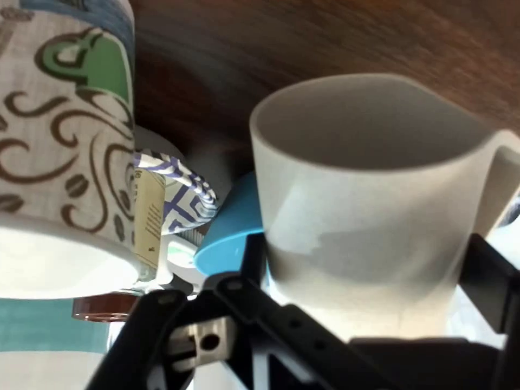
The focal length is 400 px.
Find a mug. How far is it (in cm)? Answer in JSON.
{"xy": [389, 176], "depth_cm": 10.9}
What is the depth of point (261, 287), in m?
0.128
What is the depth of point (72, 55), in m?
0.127
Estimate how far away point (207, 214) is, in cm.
28.4
